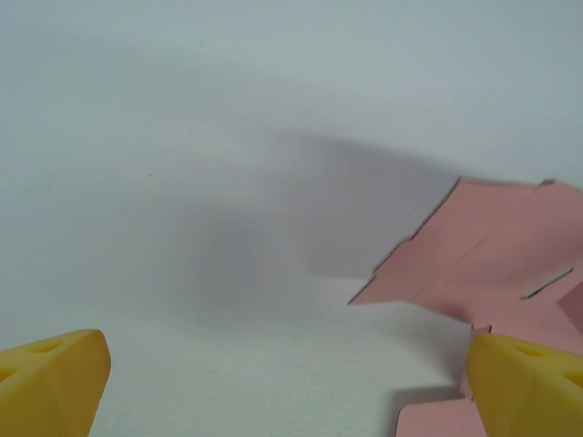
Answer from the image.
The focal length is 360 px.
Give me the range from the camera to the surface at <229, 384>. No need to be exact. 196 mm
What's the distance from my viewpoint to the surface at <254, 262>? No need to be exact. 221 mm
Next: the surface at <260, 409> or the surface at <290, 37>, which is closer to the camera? the surface at <260, 409>
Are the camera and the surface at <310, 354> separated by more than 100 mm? yes
